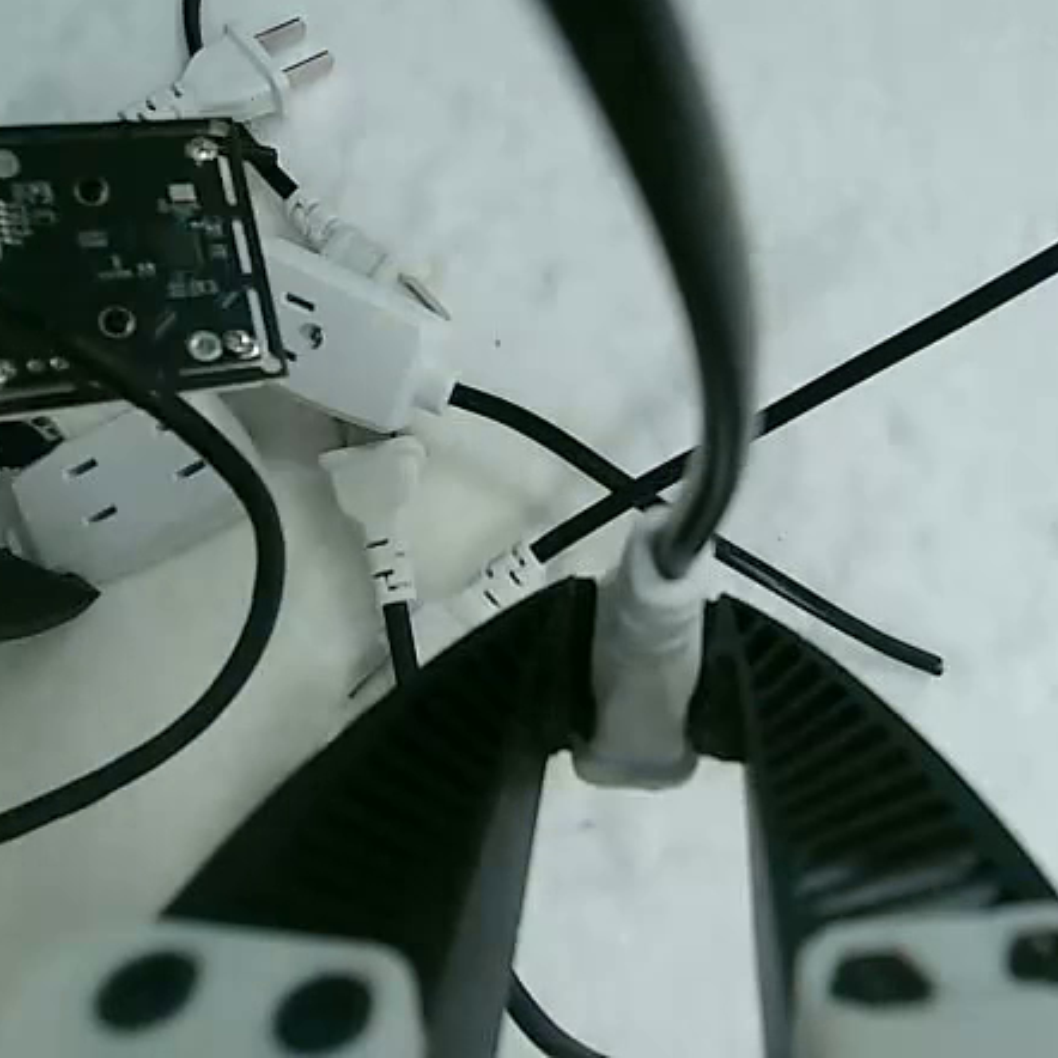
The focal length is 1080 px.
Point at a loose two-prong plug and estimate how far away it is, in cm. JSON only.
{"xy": [245, 77], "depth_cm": 27.2}
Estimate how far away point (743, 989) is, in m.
0.239
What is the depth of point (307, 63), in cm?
28.0
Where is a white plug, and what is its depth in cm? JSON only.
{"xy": [637, 685], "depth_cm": 12.4}
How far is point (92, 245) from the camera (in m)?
0.179
